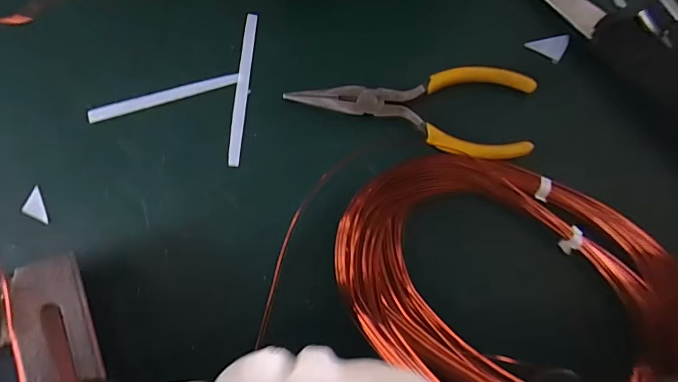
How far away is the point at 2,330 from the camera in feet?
0.578

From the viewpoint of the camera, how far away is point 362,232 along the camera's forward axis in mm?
203

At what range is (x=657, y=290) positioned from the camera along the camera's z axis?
0.677ft

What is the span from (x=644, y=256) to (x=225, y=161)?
207mm

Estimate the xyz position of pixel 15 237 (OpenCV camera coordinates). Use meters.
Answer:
(-0.156, 0.022, 0.209)

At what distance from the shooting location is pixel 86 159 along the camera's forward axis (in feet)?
0.707

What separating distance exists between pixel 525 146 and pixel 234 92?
14.8 centimetres

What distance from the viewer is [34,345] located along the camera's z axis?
0.578 ft

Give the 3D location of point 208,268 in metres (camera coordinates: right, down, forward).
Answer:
(-0.063, 0.038, 0.211)

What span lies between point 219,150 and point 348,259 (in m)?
0.084

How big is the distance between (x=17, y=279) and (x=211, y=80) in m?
0.123

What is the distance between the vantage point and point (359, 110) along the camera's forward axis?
0.705 feet

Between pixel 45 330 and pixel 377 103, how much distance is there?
17.6 cm

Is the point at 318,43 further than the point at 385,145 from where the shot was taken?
Yes

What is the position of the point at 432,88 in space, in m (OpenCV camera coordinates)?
(0.047, -0.051, 0.217)

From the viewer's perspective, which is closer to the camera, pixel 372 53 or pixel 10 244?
pixel 10 244

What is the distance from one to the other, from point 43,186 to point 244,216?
3.93 inches

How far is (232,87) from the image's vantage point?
0.729 ft

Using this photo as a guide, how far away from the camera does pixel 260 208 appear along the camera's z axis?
0.702 ft

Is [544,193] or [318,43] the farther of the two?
[318,43]

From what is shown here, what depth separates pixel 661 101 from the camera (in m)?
0.265
